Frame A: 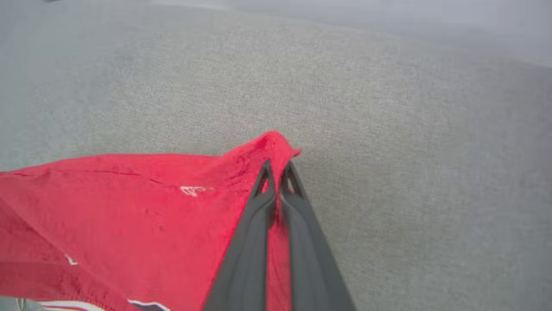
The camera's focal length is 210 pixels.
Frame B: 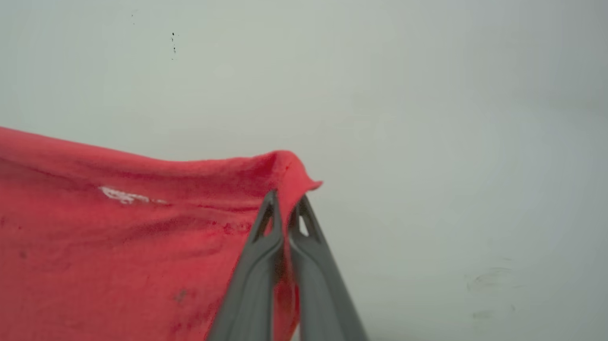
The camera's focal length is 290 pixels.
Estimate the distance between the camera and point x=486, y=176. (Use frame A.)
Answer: 20.8 cm
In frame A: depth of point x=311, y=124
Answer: 24.3 cm
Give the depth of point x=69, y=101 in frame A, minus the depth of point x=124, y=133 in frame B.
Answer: -28.7 cm
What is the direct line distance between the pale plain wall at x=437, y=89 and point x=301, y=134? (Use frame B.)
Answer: 23.7 cm
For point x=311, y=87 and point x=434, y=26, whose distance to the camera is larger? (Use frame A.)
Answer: point x=434, y=26
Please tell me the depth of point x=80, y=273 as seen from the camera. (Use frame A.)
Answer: 20.0 cm
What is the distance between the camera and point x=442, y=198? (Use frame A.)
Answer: 20.7 cm
